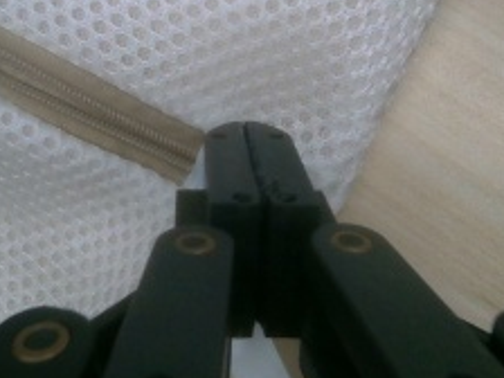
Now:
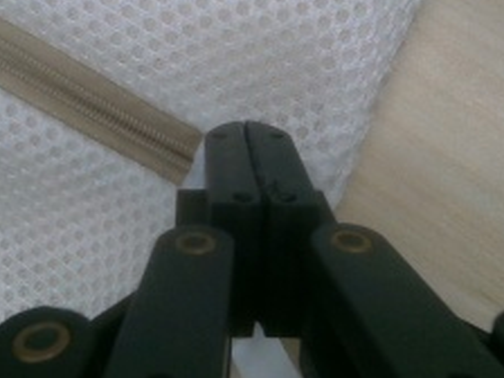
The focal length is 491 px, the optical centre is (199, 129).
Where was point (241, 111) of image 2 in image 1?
[247, 113]
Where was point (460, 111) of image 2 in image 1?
[463, 114]
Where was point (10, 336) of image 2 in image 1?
on the gripper
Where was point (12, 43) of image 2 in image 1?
[17, 44]
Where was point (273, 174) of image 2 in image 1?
on the gripper
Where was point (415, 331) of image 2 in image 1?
on the gripper
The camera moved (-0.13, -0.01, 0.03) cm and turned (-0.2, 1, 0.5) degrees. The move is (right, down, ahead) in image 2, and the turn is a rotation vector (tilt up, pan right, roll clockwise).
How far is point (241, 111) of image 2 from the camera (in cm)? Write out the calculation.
Match in image 1: (247, 113)
Lens distortion: small
Without the rotation = (247, 113) rotated by (0.2, -1, -0.5) degrees = (238, 111)
Parallax in x = 238 - 241 = -3 px, too small to triangulate
Estimated depth ~ 10.0 cm
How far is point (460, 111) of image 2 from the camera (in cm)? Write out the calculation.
Match in image 1: (463, 114)
Lens distortion: small
Without the rotation = (463, 114) rotated by (0.2, -1, -0.5) degrees = (452, 110)
Parallax in x = 452 - 460 = -8 px, too small to triangulate
Estimated depth ~ 10.8 cm
